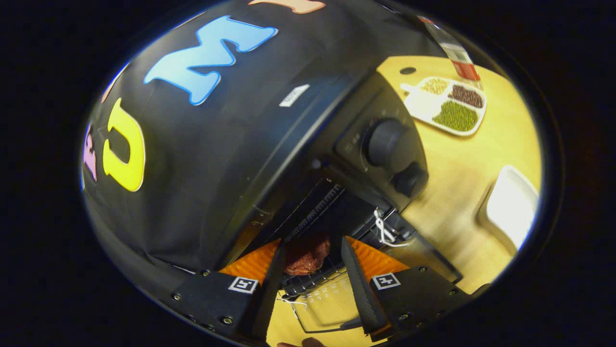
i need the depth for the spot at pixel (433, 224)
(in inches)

5.6in

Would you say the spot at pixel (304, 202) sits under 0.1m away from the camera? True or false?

false

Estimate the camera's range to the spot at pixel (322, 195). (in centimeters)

22.7cm

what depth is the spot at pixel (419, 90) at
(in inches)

7.8in

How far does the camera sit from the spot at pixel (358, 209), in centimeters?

18.7cm

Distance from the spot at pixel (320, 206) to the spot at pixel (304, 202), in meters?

0.025m

